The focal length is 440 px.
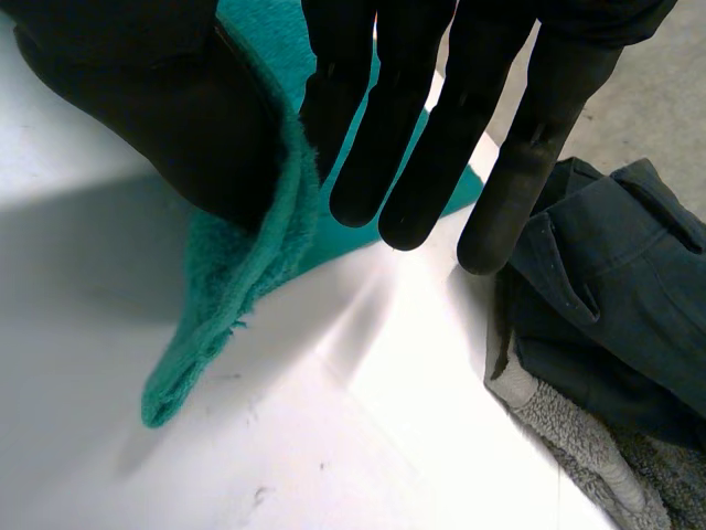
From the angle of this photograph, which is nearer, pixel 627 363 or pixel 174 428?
pixel 174 428

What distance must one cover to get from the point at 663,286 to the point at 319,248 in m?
0.15

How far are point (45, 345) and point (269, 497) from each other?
0.232 feet

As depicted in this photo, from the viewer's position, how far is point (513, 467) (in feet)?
0.69

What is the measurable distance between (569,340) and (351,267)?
0.12m

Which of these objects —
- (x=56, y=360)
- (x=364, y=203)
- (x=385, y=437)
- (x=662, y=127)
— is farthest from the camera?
(x=662, y=127)

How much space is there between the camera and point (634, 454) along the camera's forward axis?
9.85 inches

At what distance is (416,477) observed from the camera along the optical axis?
163mm

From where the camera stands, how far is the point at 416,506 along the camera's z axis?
0.511 feet

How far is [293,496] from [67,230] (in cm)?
10.0

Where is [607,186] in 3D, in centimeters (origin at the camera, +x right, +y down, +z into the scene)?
(12.1, -3.5, 20.3)

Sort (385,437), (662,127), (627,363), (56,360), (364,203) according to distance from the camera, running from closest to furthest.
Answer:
(56,360), (364,203), (385,437), (627,363), (662,127)

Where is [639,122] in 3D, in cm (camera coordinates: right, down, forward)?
(36.4, -17.5, 54.0)

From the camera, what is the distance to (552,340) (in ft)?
0.77

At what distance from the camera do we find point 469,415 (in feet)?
0.68

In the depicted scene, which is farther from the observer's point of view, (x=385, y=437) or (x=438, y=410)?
(x=438, y=410)

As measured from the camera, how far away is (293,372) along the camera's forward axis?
0.492 ft

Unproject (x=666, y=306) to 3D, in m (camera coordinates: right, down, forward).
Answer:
(0.138, 0.020, 0.187)

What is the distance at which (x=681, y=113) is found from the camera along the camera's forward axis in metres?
0.52

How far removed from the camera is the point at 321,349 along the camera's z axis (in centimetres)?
16.4

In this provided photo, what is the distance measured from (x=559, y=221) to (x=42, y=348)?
0.20 meters

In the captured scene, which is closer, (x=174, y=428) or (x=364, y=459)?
(x=174, y=428)

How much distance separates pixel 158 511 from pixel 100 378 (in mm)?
35
